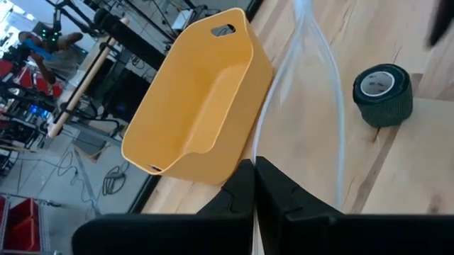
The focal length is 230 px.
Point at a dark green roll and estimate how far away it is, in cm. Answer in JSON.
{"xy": [381, 85], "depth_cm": 22.9}
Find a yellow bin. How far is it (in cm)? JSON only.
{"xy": [188, 131], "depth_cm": 46.9}
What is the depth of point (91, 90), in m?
2.210
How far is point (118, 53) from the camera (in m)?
2.231
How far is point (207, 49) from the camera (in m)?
0.454
